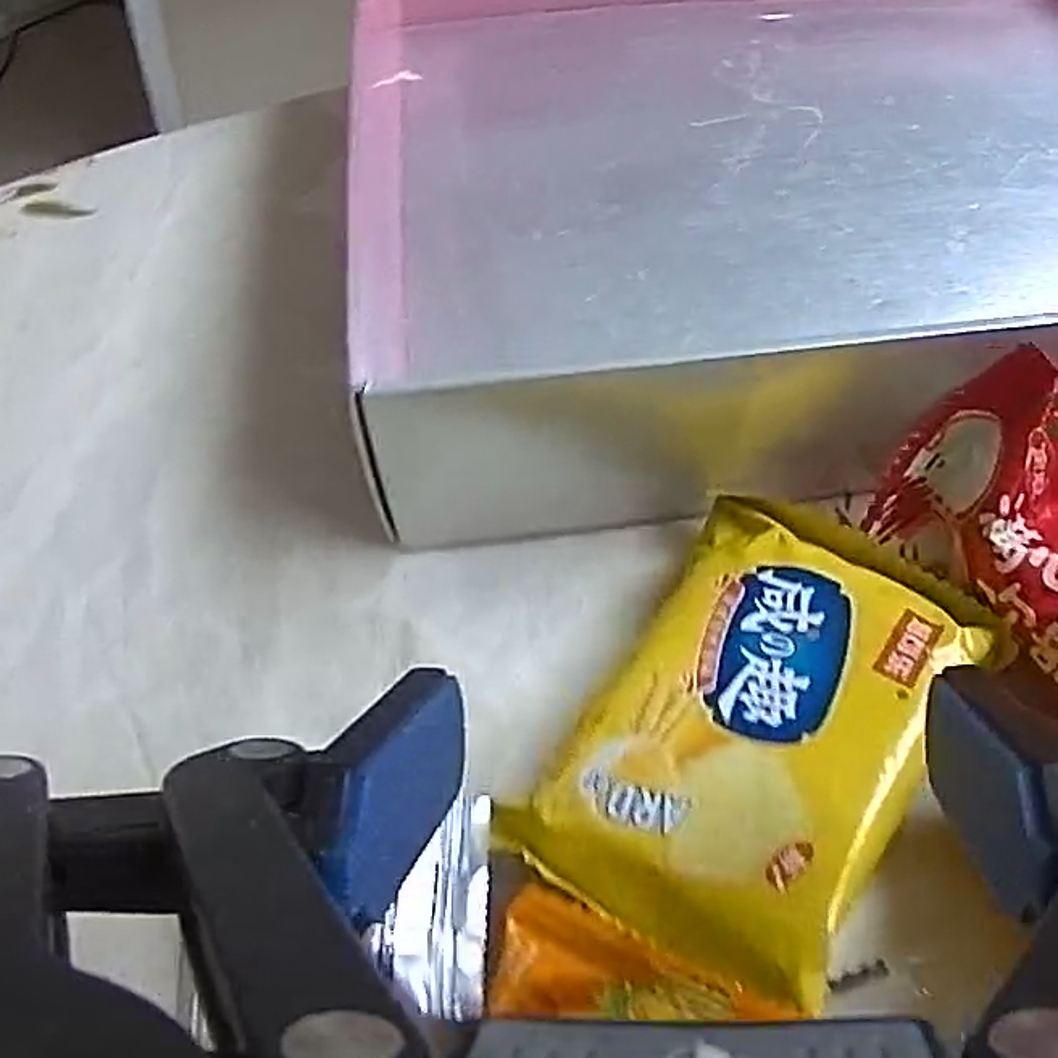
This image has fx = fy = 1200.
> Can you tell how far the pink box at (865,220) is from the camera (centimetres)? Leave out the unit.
30.0
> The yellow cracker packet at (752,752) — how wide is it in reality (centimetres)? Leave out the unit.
5.3
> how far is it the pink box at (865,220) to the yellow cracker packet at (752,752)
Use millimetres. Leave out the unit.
158
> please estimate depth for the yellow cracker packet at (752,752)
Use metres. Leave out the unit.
0.186
